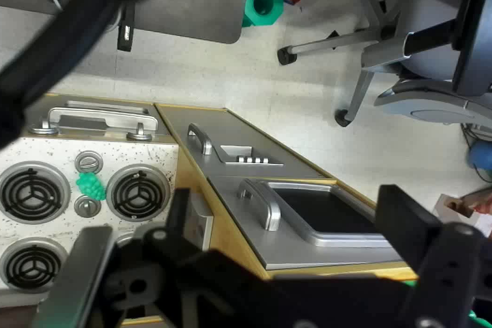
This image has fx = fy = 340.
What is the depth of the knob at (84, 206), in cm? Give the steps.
Actual size ~ 4.9 cm
Endpoints: (75, 202), (98, 212)
Size in pixels = sqrt((98 - 75)**2 + (212 - 202)**2) = 25 px
Distance from the camera = focal length * actual size / size in pixels = 340 * 4.9 / 25 = 66.6 cm
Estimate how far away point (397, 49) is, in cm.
71.3
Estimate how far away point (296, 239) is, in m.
0.419
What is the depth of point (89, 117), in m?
0.777
